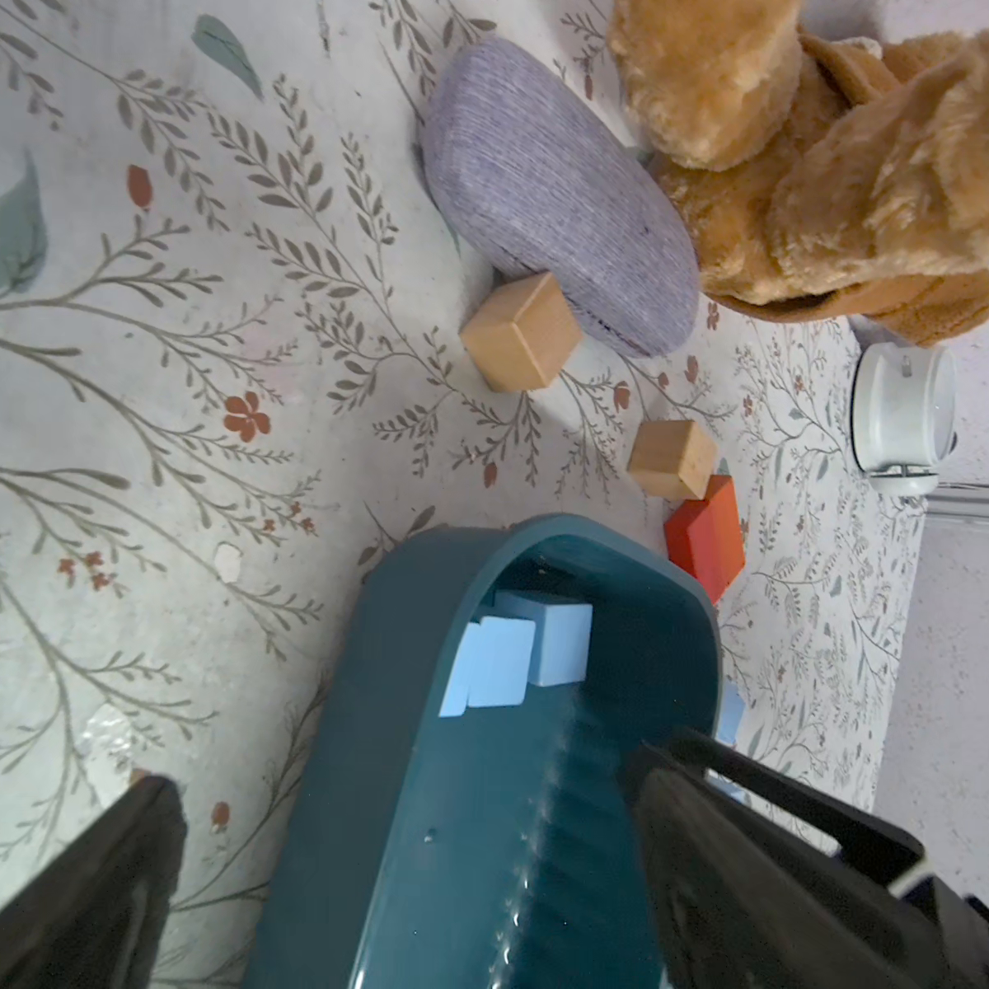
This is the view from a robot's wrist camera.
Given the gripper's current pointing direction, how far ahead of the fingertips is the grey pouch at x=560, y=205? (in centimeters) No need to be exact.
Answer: That'd be 15 cm.
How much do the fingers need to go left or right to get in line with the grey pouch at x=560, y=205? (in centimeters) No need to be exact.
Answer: About 5 cm right.
